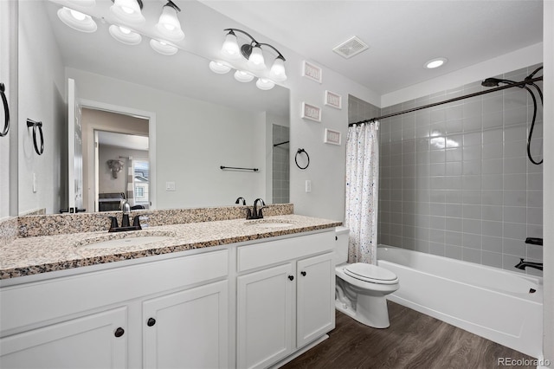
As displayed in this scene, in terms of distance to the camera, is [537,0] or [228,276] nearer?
[228,276]

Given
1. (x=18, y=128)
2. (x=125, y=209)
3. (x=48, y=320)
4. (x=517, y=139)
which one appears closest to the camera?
(x=48, y=320)

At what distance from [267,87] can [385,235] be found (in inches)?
101

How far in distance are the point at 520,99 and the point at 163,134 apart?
3.24 metres

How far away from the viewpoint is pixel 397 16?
5.72 ft

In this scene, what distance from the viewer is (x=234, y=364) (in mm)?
1186

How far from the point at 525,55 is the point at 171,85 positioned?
319cm

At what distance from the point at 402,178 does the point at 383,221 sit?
66cm

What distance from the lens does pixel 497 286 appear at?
84.8 inches

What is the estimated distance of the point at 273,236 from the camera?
1.32 m

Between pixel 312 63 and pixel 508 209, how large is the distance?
2.47 metres

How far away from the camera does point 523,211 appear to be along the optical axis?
2.14 meters

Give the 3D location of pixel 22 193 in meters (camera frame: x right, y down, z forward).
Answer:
(-1.16, 0.04, 1.02)

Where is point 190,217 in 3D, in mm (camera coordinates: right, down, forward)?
(-607, 235, 1567)

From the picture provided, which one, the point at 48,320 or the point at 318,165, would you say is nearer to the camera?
the point at 48,320

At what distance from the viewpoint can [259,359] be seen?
4.18 feet

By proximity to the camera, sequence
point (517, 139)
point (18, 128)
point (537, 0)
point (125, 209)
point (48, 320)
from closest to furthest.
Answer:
point (48, 320)
point (18, 128)
point (125, 209)
point (537, 0)
point (517, 139)

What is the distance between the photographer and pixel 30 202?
1.07m

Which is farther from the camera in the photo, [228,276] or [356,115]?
[356,115]

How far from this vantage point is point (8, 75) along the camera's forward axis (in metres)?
0.95

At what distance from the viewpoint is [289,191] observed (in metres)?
2.15

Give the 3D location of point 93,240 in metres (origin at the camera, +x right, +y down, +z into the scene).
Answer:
(-0.90, 0.27, 1.09)

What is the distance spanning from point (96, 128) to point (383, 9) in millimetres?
2130
